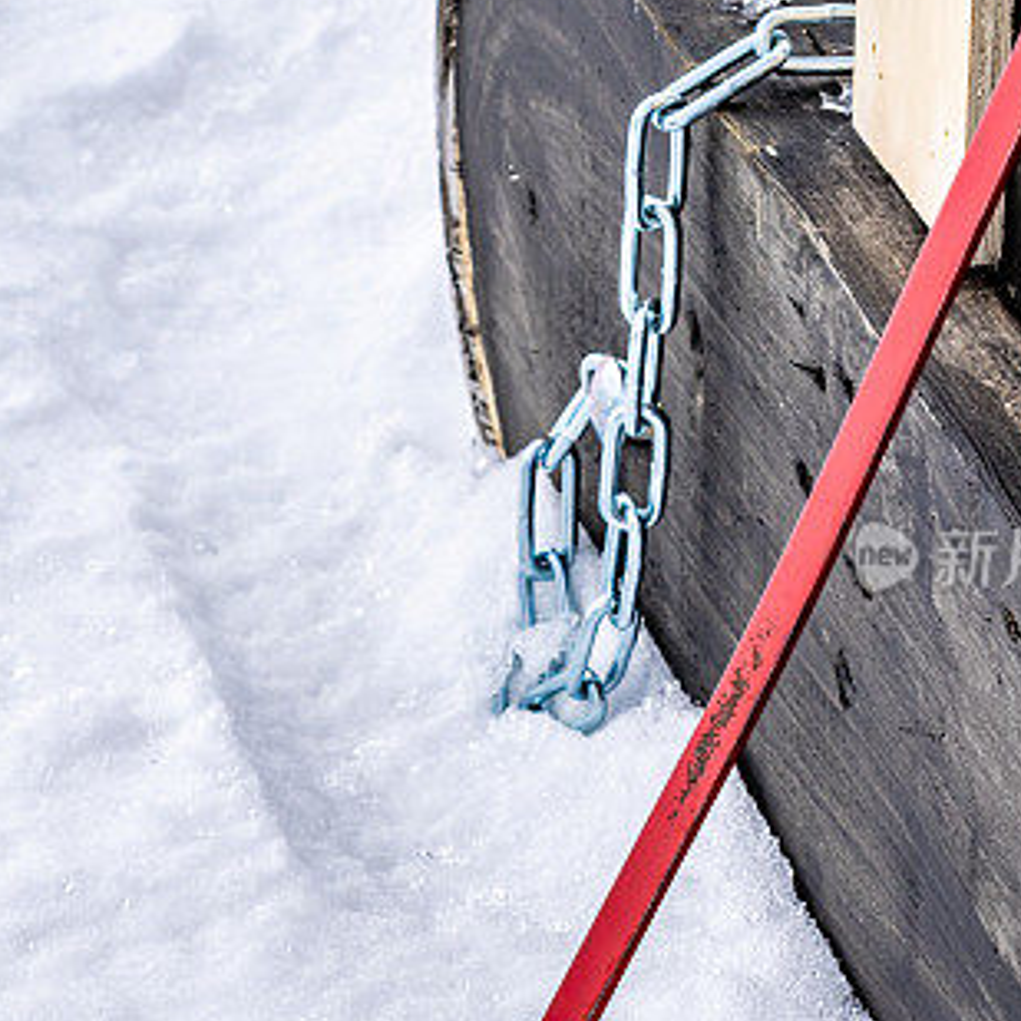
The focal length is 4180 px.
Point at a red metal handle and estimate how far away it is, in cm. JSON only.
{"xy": [797, 550], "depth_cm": 95.1}
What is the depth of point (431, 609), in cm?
132.6
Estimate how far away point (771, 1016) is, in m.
1.123
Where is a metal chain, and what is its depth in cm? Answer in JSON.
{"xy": [629, 388], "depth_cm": 120.2}
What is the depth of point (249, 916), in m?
1.163
